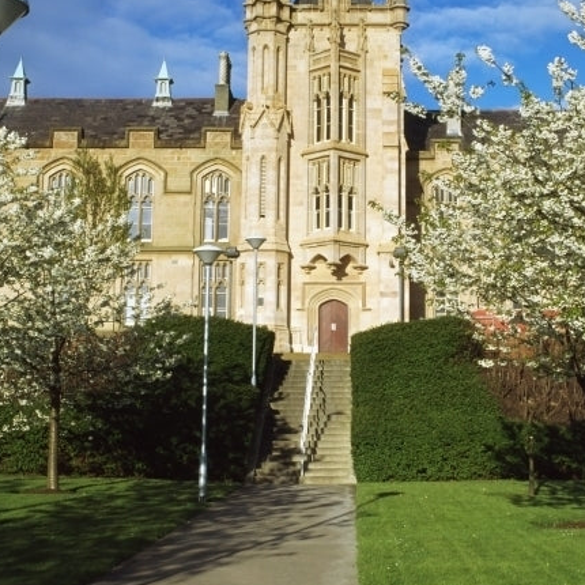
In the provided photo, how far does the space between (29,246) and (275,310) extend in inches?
951

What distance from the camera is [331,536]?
16299 mm

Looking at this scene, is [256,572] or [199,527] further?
[199,527]

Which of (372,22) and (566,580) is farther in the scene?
(372,22)

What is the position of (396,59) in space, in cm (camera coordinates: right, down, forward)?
(474, -1064, 4474)

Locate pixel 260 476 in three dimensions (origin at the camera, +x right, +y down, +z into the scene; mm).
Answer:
(-793, 4753, 26393)

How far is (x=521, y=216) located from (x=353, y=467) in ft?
46.8

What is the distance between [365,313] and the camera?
43.4 metres

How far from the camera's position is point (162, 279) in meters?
49.4

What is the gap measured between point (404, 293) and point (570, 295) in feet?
94.0

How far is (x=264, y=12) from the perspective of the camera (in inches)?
1730

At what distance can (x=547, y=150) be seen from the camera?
565 inches

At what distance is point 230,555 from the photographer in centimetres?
1443

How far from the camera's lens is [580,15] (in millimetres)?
12087

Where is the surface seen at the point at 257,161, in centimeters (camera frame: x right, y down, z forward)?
(-152, -586, 4442)

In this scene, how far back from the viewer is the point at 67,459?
2681 centimetres

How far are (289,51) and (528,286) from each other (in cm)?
3135

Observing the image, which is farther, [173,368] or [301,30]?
[301,30]

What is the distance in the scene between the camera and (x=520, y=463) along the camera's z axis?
84.5 feet

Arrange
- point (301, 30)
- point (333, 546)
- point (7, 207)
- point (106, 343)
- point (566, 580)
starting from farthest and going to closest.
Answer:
point (301, 30) → point (106, 343) → point (7, 207) → point (333, 546) → point (566, 580)

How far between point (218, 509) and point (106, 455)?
24.3 feet

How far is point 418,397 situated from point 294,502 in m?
7.39

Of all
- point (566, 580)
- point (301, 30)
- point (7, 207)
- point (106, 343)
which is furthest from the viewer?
point (301, 30)
